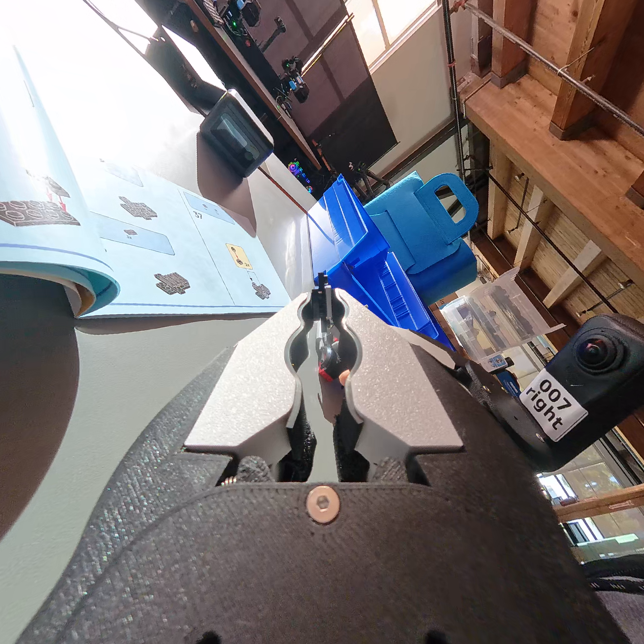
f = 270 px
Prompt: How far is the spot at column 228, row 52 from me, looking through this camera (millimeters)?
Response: 1444 millimeters.

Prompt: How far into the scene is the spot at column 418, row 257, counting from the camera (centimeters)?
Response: 70.7 centimeters.

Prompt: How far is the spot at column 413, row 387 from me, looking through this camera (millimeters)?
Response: 79 millimeters.

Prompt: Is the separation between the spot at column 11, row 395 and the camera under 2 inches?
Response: No.

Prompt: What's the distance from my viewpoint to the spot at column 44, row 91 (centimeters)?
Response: 16.5 centimeters.

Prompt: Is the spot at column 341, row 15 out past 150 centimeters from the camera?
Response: Yes.

